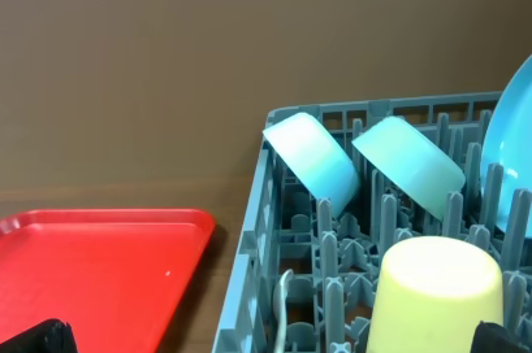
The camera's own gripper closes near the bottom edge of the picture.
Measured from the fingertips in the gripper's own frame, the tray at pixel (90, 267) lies 0.196 m to the left, 0.196 m down and 0.303 m forward.
